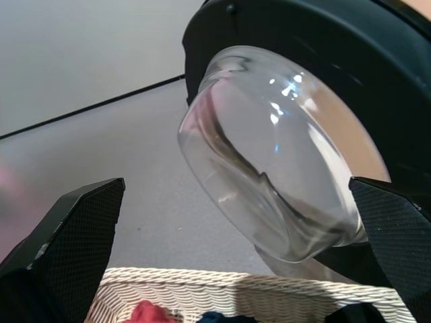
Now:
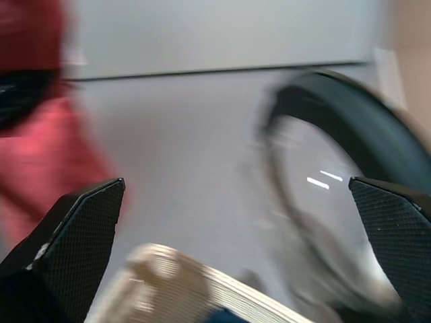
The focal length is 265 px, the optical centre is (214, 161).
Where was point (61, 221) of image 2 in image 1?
on the gripper
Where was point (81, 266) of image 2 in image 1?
on the gripper
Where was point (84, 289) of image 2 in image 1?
on the gripper
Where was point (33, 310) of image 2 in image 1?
on the gripper
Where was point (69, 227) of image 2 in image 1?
on the gripper
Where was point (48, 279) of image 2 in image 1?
on the gripper
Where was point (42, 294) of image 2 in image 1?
on the gripper
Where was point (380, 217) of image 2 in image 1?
on the gripper
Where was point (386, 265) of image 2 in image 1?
on the gripper
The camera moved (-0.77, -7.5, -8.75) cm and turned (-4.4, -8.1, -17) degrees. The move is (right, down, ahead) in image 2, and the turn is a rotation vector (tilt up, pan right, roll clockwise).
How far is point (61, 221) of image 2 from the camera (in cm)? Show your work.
Match in image 1: it moves with the camera, so can't triangulate
Depth ≈ 6.6 cm
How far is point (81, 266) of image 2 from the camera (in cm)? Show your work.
Match in image 1: it moves with the camera, so can't triangulate
Depth ≈ 6.9 cm
